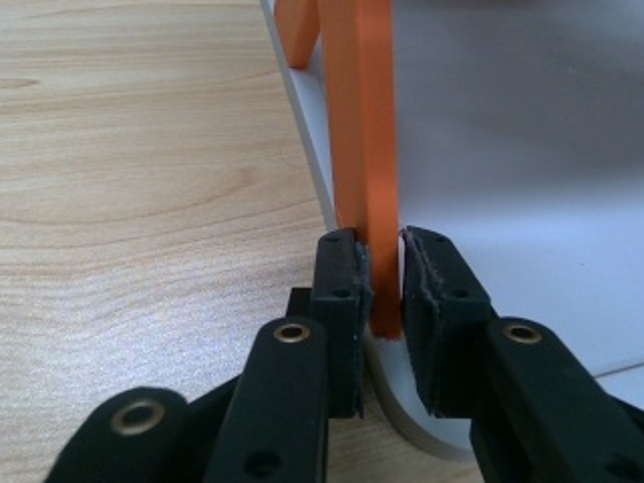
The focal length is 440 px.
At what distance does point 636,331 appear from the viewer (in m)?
0.097

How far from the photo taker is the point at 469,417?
0.076 meters

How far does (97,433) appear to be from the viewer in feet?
0.179

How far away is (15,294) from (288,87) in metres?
0.113

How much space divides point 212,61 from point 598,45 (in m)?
0.173

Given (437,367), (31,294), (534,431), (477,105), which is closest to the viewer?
(534,431)

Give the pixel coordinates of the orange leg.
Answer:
[369, 131]

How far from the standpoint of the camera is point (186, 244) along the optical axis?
0.129 metres

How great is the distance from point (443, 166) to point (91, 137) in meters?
0.119

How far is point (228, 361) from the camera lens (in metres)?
0.110

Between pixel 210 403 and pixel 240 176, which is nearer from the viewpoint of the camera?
pixel 210 403

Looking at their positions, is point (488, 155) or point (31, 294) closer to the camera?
point (31, 294)

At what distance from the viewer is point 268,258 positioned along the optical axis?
0.128 metres

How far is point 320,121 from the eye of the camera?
15.0cm

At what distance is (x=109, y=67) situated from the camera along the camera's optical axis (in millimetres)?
175

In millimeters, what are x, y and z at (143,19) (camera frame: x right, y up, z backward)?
(-79, 99, -197)

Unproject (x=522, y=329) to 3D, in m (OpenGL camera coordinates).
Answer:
(0.032, -0.014, -0.068)

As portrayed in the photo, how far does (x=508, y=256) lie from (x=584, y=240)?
2.6 centimetres
